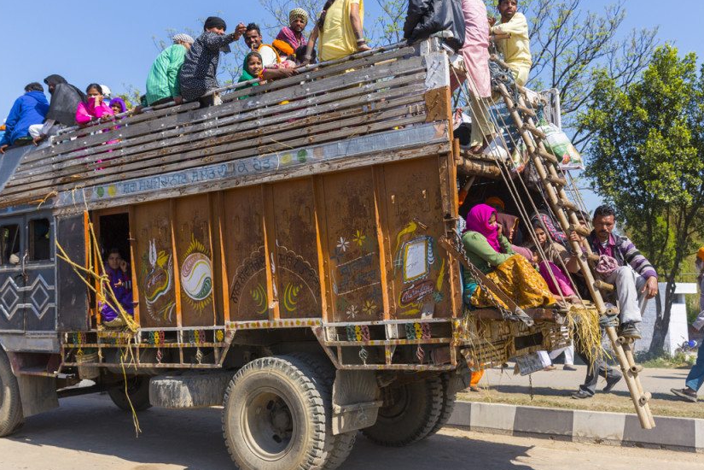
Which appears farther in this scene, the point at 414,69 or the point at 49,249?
the point at 49,249

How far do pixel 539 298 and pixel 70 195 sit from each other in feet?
15.8

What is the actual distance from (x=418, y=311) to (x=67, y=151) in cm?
425

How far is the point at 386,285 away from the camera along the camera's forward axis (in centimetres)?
500

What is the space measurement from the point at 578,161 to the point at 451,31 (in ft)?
5.55

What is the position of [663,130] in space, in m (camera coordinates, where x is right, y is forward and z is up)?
(5.97, 13.33, 2.00)

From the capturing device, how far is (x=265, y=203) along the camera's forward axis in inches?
222

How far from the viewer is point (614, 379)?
8288 mm

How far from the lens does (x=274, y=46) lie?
7.63 m

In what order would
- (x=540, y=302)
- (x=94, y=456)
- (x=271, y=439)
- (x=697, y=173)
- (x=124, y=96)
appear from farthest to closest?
(x=124, y=96)
(x=697, y=173)
(x=94, y=456)
(x=271, y=439)
(x=540, y=302)

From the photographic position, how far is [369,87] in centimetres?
506

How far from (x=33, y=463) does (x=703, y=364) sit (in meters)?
6.87

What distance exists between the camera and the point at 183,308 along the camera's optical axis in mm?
6194

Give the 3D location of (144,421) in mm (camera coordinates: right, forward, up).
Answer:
(-2463, 8265, -2213)

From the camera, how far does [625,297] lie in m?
5.22

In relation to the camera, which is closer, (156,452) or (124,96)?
(156,452)

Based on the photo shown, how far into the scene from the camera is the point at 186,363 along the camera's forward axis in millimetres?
6151

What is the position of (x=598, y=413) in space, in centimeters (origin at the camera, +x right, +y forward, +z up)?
(236, 670, -170)

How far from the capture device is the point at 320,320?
5.27 metres

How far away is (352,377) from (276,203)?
1.50 m

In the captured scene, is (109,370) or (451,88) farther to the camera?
(109,370)

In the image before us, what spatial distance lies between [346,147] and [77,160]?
327 centimetres

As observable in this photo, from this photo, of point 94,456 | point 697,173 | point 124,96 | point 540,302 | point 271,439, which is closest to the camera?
point 540,302
